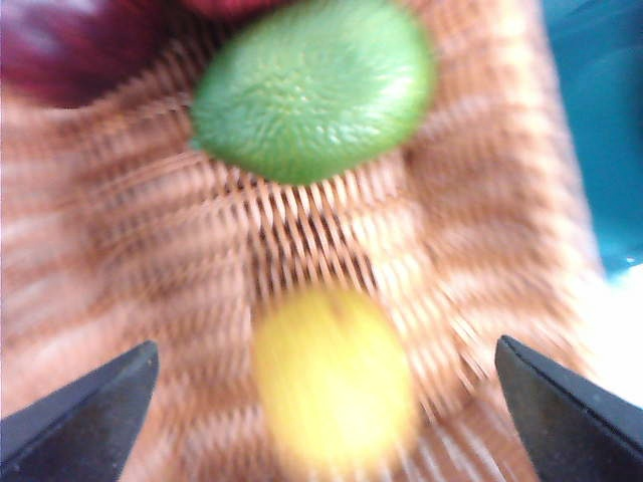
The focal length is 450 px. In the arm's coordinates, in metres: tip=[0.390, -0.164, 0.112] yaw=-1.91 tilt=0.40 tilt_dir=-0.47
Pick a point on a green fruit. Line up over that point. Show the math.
Green fruit: pixel (312, 90)
Where the gripper would land: (327, 331)
Gap right in the picture ≈ -0.004 m
Gap up in the picture ≈ 0.078 m
Picture right, in the arm's axes = (cos(yaw), sin(yaw)) = (cos(-1.91), sin(-1.91)) = (-0.333, -0.943)
Picture up, in the arm's axes = (-sin(yaw), cos(yaw)) = (0.943, -0.333)
Move = gap right * picture right + gap up * picture up = -0.004 * (-0.333, -0.943) + 0.078 * (0.943, -0.333) = (0.075, -0.022) m
Goal = tip + move = (0.390, -0.164) + (0.075, -0.022) = (0.465, -0.186) m
Length of the move = sqrt(0.075^2 + (-0.022)^2) = 0.078 m
Already lined up (within 0.02 m)? 0.078 >= 0.02, so no
